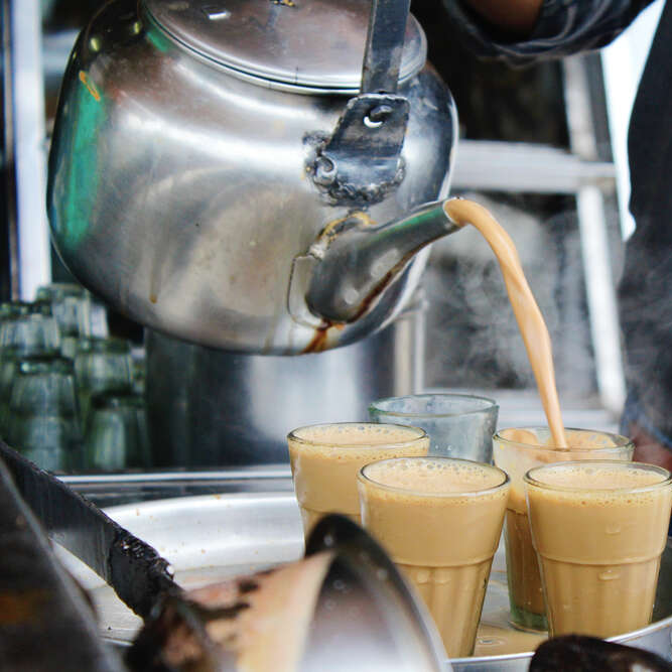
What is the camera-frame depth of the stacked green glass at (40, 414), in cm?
123.5
